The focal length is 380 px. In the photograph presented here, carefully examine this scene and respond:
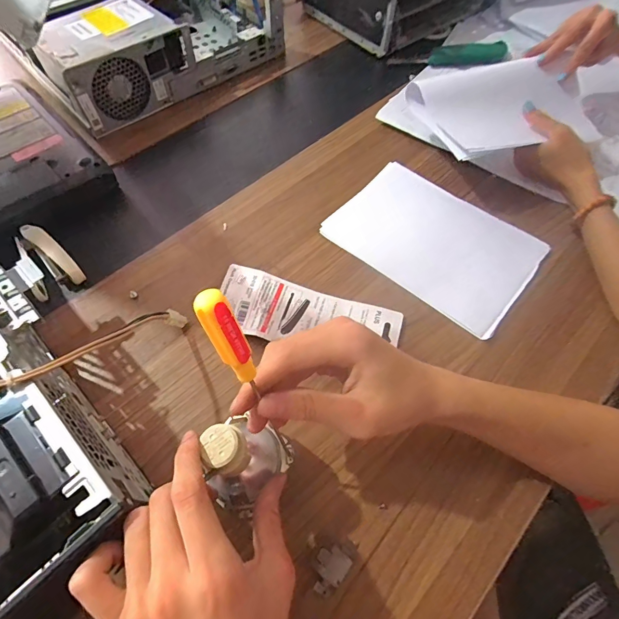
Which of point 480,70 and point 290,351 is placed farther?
point 480,70

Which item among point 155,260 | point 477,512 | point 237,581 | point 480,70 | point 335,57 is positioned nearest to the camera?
point 237,581

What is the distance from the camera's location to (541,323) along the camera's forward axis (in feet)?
1.28

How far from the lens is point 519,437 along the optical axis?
271 mm

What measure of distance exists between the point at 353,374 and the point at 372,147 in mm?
390

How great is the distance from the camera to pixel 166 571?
0.19 meters

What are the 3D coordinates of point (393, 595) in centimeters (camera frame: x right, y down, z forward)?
(6.0, 20.5, 27.4)

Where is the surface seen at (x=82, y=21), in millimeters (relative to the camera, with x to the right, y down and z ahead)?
(-290, -367, 489)

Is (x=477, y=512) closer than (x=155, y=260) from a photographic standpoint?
Yes

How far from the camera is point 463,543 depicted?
0.966ft

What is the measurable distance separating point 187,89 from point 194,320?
37.7 centimetres

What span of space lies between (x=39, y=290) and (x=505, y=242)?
1.667 ft

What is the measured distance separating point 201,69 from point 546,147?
470mm

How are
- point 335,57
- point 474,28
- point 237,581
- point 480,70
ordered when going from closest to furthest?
point 237,581, point 480,70, point 335,57, point 474,28

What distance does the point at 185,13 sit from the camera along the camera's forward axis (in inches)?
26.29

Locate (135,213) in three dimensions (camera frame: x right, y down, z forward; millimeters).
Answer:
(-207, -114, 455)

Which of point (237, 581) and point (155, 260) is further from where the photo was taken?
point (155, 260)

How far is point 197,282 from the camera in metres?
0.40

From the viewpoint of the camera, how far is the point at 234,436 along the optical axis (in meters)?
0.24

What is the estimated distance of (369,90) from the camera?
2.046 feet

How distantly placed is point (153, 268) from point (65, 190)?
140 mm

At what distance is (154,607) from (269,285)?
0.873 ft

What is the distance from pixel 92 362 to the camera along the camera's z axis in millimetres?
354
